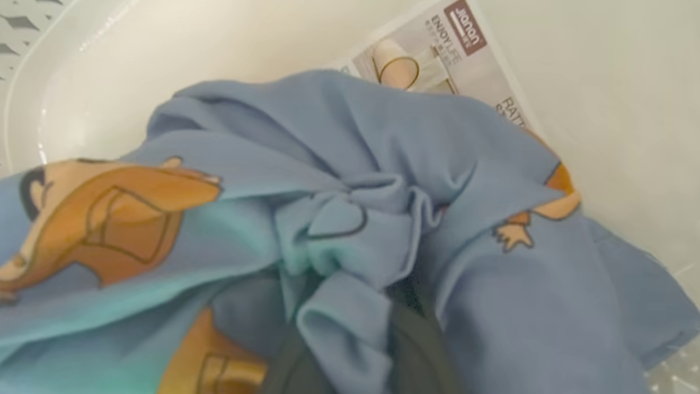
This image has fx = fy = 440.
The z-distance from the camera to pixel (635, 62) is 0.149 metres.
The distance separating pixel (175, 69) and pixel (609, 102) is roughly 0.169 metres.
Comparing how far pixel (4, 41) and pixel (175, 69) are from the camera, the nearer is pixel (4, 41).
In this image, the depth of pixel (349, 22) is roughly 0.174 metres.
